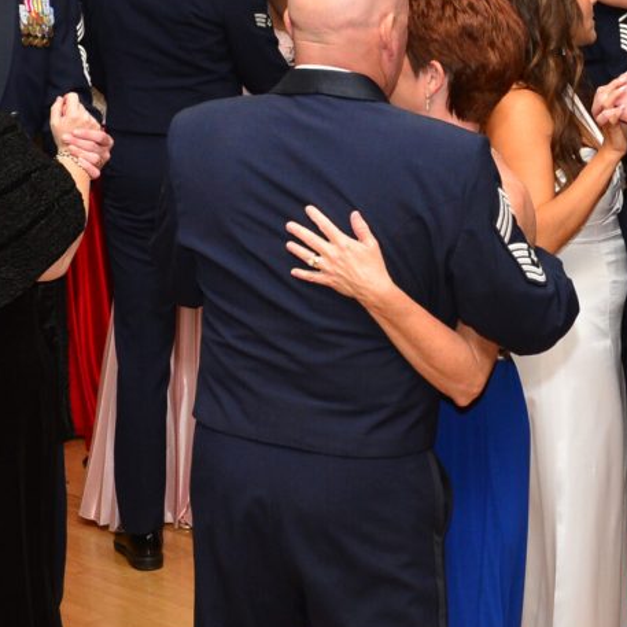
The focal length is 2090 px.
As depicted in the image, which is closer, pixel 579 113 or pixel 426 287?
pixel 426 287

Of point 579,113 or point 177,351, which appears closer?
point 579,113

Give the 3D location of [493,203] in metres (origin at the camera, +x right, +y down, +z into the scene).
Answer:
(0.23, -0.14, 2.72)

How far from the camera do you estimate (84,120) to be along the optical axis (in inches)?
140

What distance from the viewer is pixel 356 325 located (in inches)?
107

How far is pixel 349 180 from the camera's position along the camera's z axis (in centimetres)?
269

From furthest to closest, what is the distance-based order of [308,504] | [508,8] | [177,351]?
[177,351] > [508,8] > [308,504]

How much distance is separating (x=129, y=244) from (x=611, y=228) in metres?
1.64

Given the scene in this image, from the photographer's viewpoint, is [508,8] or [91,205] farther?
[91,205]

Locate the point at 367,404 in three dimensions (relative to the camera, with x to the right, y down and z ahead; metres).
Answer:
(0.07, 0.12, 2.73)

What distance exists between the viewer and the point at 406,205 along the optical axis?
2689 millimetres

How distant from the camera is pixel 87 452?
5974 millimetres

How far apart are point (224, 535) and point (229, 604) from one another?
4.0 inches

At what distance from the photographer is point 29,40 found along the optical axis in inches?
157

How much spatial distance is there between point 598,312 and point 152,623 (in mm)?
1488

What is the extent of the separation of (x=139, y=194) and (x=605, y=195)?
1632 mm

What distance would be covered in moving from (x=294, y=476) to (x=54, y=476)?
3.95ft

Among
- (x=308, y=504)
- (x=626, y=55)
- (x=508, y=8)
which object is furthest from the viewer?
(x=626, y=55)

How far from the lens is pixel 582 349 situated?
12.1ft

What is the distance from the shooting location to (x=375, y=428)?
8.98 feet

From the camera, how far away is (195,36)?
16.2ft

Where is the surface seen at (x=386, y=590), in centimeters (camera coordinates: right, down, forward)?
(10, 37, 277)

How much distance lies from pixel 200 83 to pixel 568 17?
158 cm
